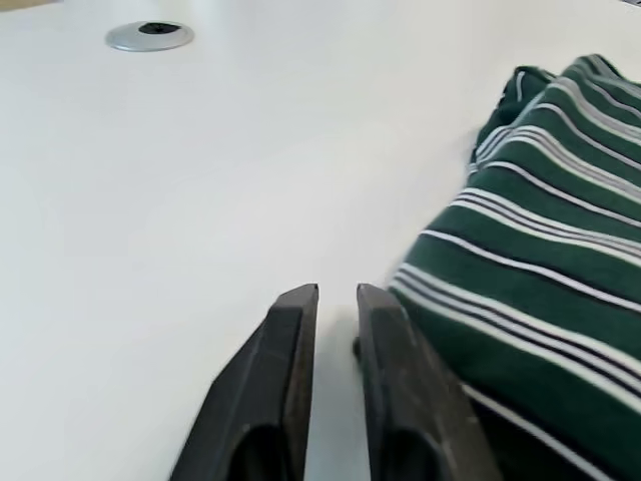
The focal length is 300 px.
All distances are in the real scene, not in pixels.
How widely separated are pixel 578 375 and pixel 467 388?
0.099ft

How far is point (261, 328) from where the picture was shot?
0.07m

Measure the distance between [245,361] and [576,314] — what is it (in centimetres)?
10.0

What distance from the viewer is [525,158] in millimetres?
140

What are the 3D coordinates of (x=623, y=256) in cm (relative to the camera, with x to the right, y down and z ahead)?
(11.5, -0.2, 11.6)

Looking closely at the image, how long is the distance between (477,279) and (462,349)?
27mm

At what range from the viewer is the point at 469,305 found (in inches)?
3.82

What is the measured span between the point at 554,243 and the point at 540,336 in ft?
0.15

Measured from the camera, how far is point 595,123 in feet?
0.55

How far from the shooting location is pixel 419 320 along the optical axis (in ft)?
0.31

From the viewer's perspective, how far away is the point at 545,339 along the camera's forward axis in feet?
0.29

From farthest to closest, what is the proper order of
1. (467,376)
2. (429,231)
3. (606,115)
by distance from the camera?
(606,115) → (429,231) → (467,376)

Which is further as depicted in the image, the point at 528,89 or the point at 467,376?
the point at 528,89

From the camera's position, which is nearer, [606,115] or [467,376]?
[467,376]

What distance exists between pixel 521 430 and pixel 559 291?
0.155 feet

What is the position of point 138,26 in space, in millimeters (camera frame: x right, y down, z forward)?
(-157, -195, 250)

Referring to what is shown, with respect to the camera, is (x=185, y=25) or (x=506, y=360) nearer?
(x=506, y=360)

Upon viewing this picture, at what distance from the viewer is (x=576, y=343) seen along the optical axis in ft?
0.29

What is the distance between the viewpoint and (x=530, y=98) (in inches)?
7.09

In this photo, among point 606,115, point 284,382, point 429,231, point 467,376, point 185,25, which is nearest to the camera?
point 284,382

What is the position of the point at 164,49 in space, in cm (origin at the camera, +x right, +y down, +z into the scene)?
(-12.5, -16.2, 23.3)

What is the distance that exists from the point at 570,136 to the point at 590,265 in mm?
86

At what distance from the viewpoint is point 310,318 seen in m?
0.08
